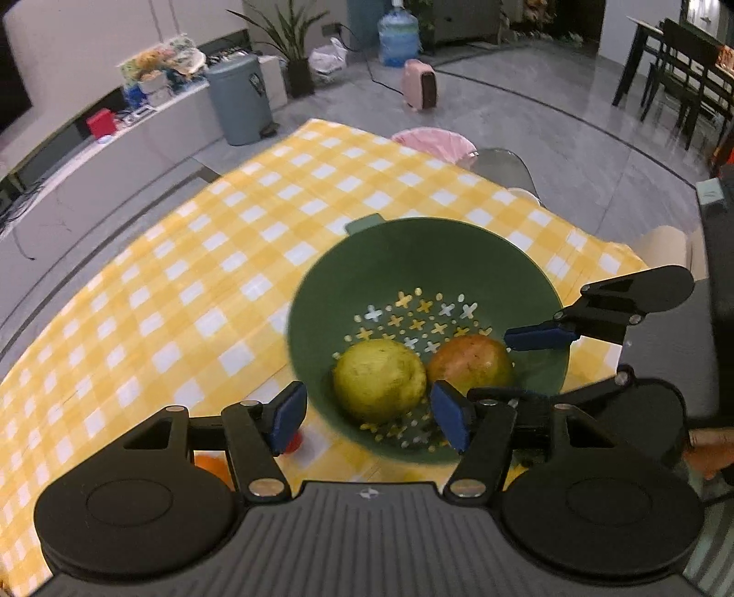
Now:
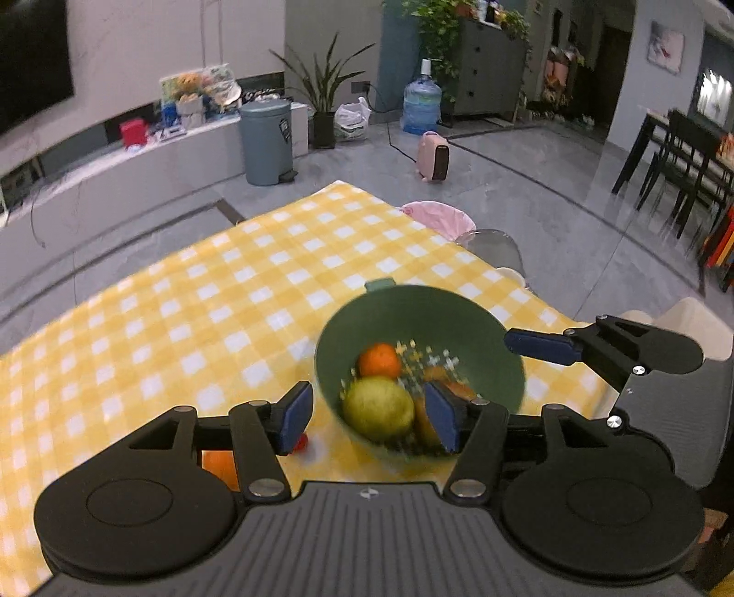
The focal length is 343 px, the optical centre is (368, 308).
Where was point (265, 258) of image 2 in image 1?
[236, 218]
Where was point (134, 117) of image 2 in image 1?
[100, 109]
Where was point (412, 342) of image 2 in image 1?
[417, 291]
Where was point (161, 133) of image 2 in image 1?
[129, 117]
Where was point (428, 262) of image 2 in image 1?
[426, 190]
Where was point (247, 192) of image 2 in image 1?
[229, 154]
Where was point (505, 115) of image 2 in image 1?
[489, 37]
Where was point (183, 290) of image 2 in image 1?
[153, 274]
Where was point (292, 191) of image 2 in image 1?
[276, 144]
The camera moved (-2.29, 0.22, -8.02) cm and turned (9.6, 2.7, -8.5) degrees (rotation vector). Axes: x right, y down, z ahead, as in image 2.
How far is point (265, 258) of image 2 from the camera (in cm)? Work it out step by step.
Match in image 1: (236, 218)
Lens distortion: too large to triangulate
Estimated depth ≈ 52.2 cm
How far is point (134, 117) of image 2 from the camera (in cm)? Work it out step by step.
Match in image 1: (100, 109)
Lens distortion: too large to triangulate
Estimated depth ≈ 128.3 cm
